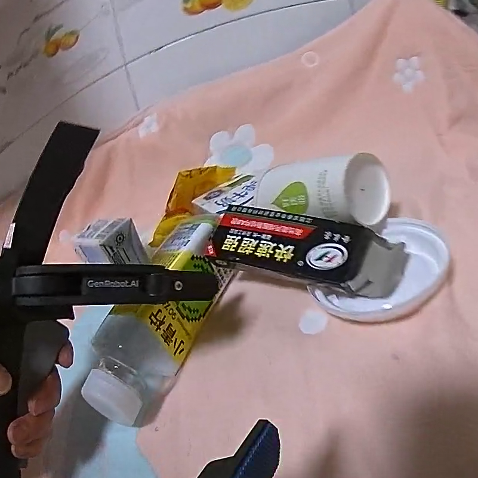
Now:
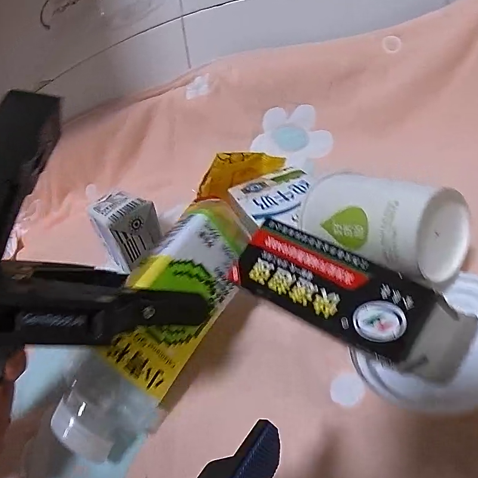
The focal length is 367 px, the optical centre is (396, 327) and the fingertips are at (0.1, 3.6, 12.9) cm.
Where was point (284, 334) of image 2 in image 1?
[260, 292]
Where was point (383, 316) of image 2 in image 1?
[328, 252]
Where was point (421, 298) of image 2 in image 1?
[356, 234]
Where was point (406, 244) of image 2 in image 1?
[338, 198]
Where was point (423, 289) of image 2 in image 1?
[356, 226]
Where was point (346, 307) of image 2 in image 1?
[300, 252]
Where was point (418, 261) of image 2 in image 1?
[350, 211]
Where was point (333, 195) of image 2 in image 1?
[277, 180]
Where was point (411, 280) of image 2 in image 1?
[345, 222]
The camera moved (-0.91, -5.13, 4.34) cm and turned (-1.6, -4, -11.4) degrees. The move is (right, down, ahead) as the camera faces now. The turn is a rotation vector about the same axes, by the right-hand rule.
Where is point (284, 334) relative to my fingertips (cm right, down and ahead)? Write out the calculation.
Match in image 1: (260, 292)
Lens distortion: small
Corrected for the turn = (260, 292) rotated by (1.6, 4, 11.4) degrees = (298, 259)
Disparity in y = 259 - 334 = -75 px
Pixels from centre = 259 - 327 = -68 px
Depth = (focal length * move down - pixels from centre * move ahead) / disparity = (367 * (-5.13) - (-68) * 4.34) / (-75) = (-1882.71 - (-295.12)) / (-75) = -1587.59 / (-75) = 21.2 cm
Right of the camera ≈ -6.6 cm
Down from the camera ≈ 0.4 cm
From the fingertips = (right, down, depth) - fingertips = (-6.6, 0.4, 21.2) - (0.1, 3.6, 12.9) = (-6.7, -3.2, 8.3) cm
Between the fingers? no
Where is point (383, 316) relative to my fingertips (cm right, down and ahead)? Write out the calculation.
Match in image 1: (328, 252)
Lens distortion: small
Corrected for the turn = (328, 252) rotated by (1.6, 4, 11.4) degrees = (371, 233)
Disparity in y = 233 - 316 = -83 px
Pixels from centre = 233 - 327 = -94 px
Depth = (focal length * move down - pixels from centre * move ahead) / disparity = (367 * (-5.13) - (-94) * 4.34) / (-83) = (-1882.71 - (-407.96)) / (-83) = -1474.75 / (-83) = 17.8 cm
Right of the camera = (x - centre x) * depth / focal length = (383 - 396) * 17.8 / 367 = -0.6 cm
Down from the camera = (y - centre y) * depth / focal length = (316 - 327) * 17.8 / 367 = -0.5 cm
From the fingertips = (right, down, depth) - fingertips = (-0.6, -0.5, 17.8) - (0.1, 3.6, 12.9) = (-0.7, -4.1, 4.9) cm
Between the fingers? no
